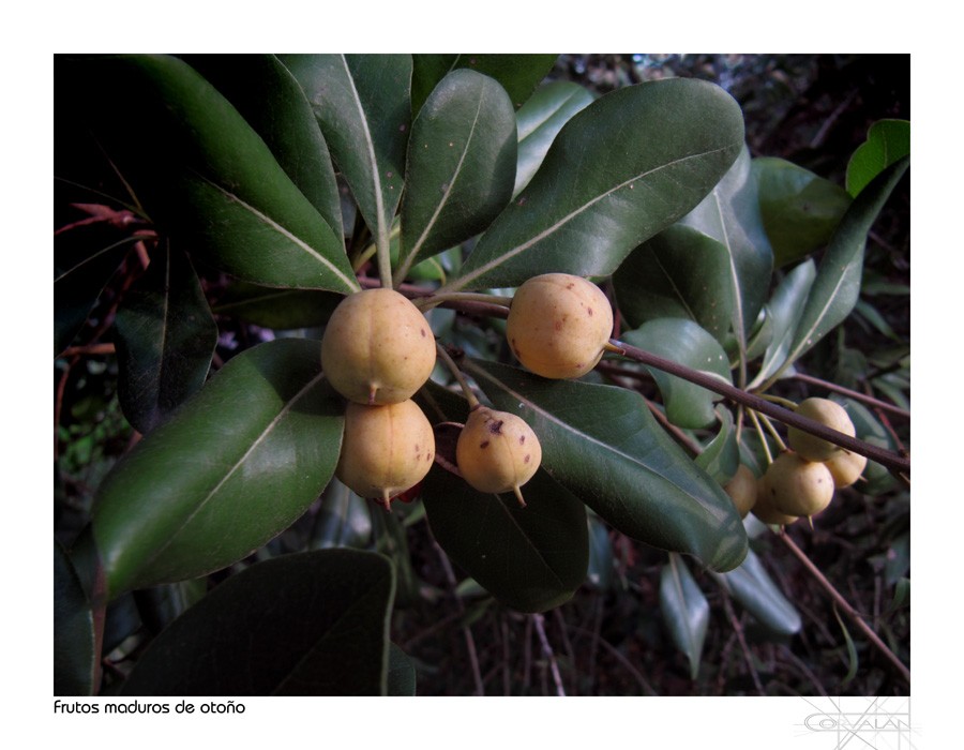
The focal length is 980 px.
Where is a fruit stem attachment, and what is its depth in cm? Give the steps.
Location: (461, 298)
Edge pixels: (412, 300), (511, 298)
Size in the image = sqrt((511 - 412)^2 + (300 - 298)^2) = 99 px
True size: about 1.3 cm
Distance = focal length * true size / size in the image = 980 * 1.3 / 99 = 12.9 cm
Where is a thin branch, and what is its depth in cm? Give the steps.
Location: (767, 408)
Edge pixels: (611, 342), (908, 468)
Size in the image = sqrt((908 - 611)^2 + (468 - 342)^2) = 323 px
True size: about 4.0 cm
Distance = focal length * true size / size in the image = 980 * 4.0 / 323 = 12.1 cm
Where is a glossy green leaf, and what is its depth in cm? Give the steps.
Location: (611, 183)
Edge pixels: (446, 288), (731, 98)
Size in the image = sqrt((731 - 446)^2 + (288 - 98)^2) = 343 px
True size: about 4.7 cm
Distance = focal length * true size / size in the image = 980 * 4.7 / 343 = 13.4 cm
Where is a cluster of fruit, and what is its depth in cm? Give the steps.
Location: (407, 359)
Edge pixels: (345, 423), (611, 323)
Size in the image = sqrt((611 - 345)^2 + (423 - 323)^2) = 284 px
True size: about 3.3 cm
Distance = focal length * true size / size in the image = 980 * 3.3 / 284 = 11.4 cm
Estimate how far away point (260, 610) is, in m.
0.116
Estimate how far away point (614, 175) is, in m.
0.135
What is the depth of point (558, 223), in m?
0.134
